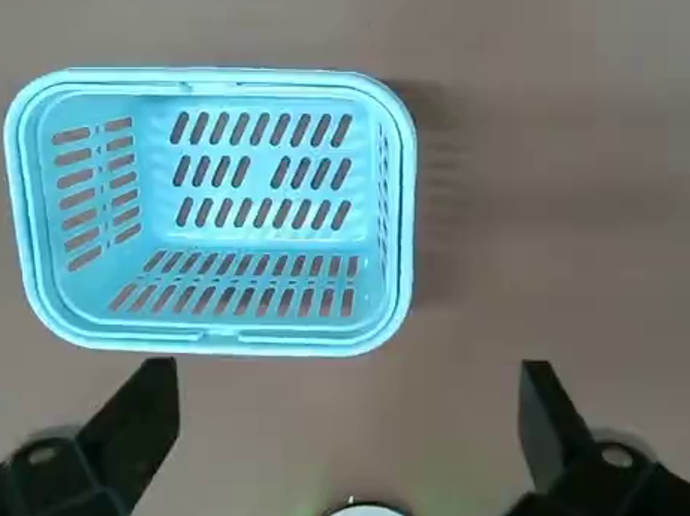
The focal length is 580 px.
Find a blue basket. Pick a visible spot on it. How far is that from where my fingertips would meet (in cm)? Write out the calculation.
Where the fingertips would meet: pixel (352, 370), depth ~ 15.6 cm
Blue basket: pixel (205, 210), depth ~ 64.9 cm
Forward = object depth - fingertip depth = 64.9 - 15.6 = 49.3 cm
Right of the fingertips ~ -18.9 cm
Down from the fingertips ~ -1.9 cm
Distance = sqrt(forward**2 + right**2 + down**2) = sqrt(49.3**2 + (-18.9)**2 + (-1.9)**2) = 52.8 cm
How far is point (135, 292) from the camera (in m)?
0.55
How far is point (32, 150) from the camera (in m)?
0.46
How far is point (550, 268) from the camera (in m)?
0.66
